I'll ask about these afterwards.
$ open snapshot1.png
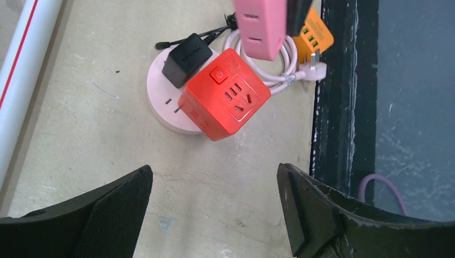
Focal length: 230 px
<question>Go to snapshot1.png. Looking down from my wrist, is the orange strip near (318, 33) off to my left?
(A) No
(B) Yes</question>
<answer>(A)</answer>
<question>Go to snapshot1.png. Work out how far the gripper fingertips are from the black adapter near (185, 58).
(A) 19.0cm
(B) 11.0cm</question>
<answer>(B)</answer>
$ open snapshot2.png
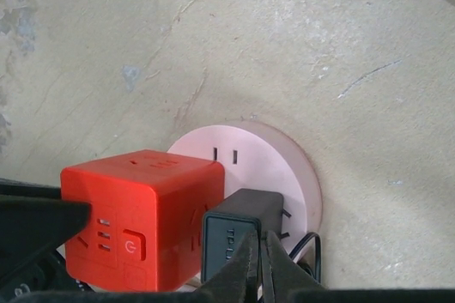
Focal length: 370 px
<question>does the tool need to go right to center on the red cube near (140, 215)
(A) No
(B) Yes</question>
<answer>(A)</answer>
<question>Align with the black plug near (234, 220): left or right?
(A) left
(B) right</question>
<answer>(A)</answer>
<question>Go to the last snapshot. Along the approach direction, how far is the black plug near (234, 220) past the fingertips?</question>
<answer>0.8cm.</answer>
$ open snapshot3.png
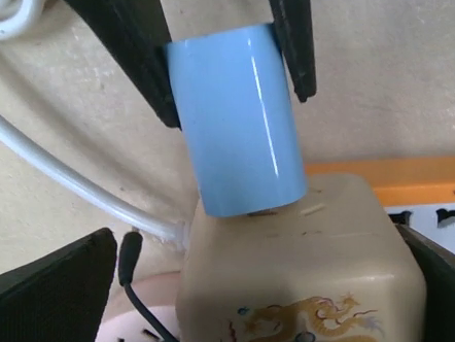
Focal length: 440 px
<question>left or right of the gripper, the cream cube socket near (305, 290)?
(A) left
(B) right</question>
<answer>(B)</answer>
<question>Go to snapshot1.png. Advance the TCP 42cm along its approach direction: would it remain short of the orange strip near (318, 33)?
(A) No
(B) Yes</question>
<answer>(A)</answer>
